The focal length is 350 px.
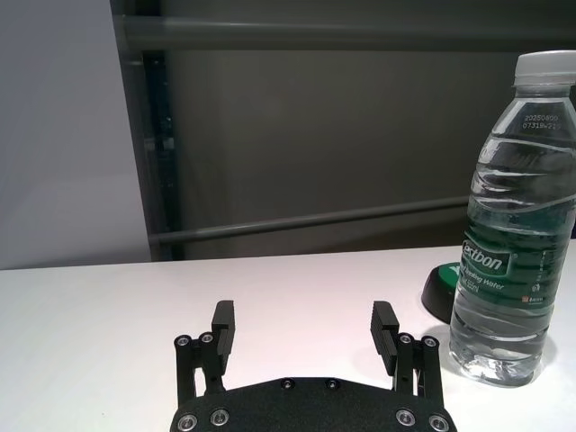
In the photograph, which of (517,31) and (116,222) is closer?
(116,222)

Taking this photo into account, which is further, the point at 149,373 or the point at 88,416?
the point at 149,373

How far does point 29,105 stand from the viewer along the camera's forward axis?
40.3 cm

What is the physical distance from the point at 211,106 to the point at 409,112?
1.666ft

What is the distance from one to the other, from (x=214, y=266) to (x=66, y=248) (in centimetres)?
20.2

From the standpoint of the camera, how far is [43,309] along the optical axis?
368 millimetres

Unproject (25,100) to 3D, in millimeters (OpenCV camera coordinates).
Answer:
(-298, -132, 400)

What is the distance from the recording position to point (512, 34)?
0.72 m

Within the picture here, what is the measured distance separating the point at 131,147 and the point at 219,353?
376 millimetres

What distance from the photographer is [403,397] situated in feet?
0.33

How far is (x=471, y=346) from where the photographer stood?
0.27 meters

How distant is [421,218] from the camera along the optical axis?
1.03 metres

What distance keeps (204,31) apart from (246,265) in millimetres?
372

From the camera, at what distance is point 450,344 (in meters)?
0.29

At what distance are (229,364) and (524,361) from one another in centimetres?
22.3

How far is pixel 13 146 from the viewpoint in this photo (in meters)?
0.41

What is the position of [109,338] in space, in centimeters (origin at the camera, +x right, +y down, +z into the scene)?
(-16.1, 11.3, 32.1)

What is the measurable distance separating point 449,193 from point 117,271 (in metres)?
0.90

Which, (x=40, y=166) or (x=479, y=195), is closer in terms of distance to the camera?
(x=479, y=195)

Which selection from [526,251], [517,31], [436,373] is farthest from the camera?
[517,31]

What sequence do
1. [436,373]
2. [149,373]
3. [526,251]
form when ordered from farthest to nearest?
[149,373], [526,251], [436,373]

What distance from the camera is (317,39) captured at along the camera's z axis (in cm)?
60.6

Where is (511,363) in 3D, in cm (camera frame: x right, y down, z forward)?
(16.5, 10.8, 25.5)
